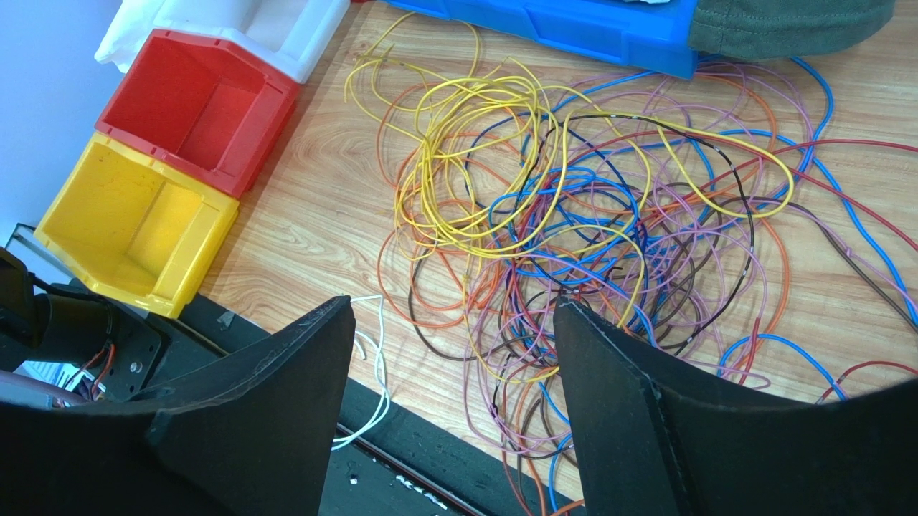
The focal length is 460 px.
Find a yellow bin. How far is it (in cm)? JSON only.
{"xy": [135, 224], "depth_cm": 50.7}
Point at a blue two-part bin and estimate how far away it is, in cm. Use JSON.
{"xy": [626, 33], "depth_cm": 27.1}
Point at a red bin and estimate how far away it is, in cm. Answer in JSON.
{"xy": [199, 108], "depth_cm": 52.5}
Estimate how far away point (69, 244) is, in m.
0.45
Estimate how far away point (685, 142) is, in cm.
29.0
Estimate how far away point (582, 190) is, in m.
0.30
